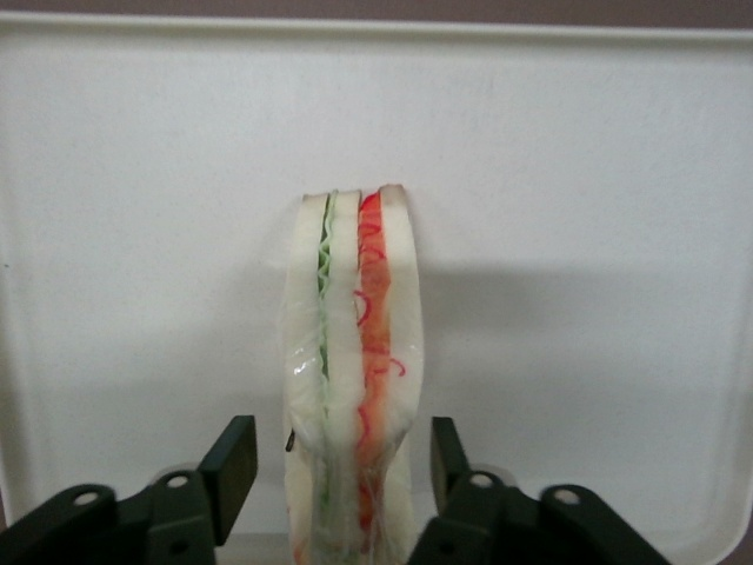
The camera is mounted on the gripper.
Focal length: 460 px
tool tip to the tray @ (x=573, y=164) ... 6.2 inches.
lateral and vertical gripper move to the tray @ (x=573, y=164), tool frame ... 4.0 inches right; 4.0 inches up.
